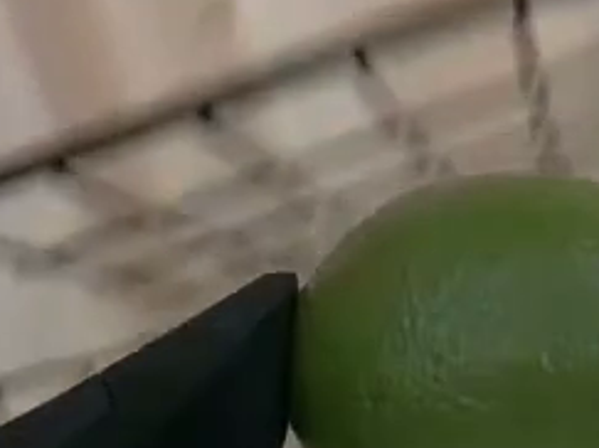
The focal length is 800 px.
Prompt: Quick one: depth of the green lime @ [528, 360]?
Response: 0.083 m.

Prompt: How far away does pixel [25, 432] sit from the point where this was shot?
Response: 0.071 m.

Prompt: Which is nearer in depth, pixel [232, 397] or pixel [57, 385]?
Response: Pixel [232, 397].

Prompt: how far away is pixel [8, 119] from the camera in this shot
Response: 0.297 m.

